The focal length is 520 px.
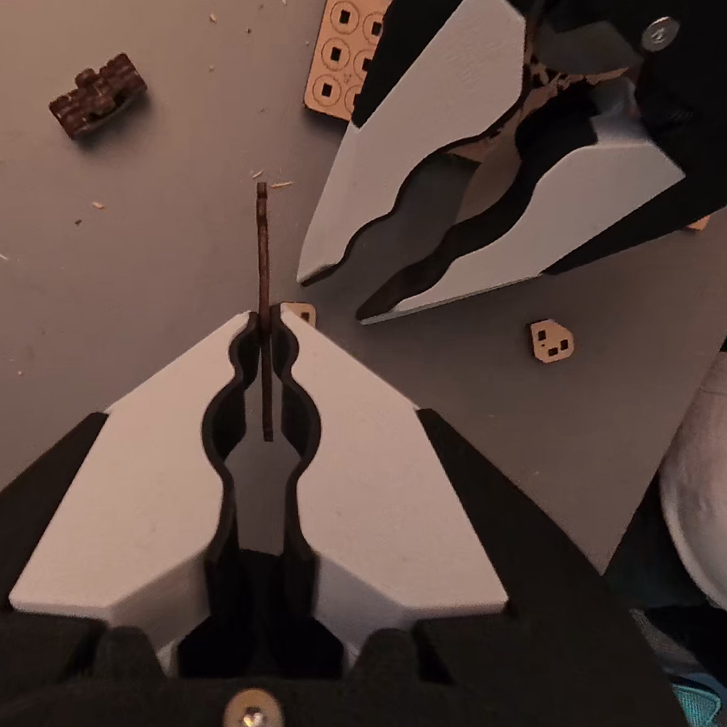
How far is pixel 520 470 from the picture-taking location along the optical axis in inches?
10.13

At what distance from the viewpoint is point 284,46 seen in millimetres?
184

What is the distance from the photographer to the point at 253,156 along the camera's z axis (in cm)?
18.8

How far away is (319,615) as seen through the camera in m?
0.074

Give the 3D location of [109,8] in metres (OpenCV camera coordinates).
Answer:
(-0.087, -0.121, 0.162)

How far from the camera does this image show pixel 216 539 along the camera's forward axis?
0.070 meters

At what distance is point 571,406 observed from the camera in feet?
0.845

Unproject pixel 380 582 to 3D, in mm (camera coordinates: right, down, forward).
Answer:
(1, 28, 68)

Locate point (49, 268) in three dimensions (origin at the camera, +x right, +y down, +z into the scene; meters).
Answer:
(-0.117, -0.036, 0.173)

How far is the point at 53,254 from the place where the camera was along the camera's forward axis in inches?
6.79

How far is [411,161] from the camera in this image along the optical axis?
5.61 inches

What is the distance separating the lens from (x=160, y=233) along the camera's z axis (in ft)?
0.602

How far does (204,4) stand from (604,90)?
13.0 centimetres
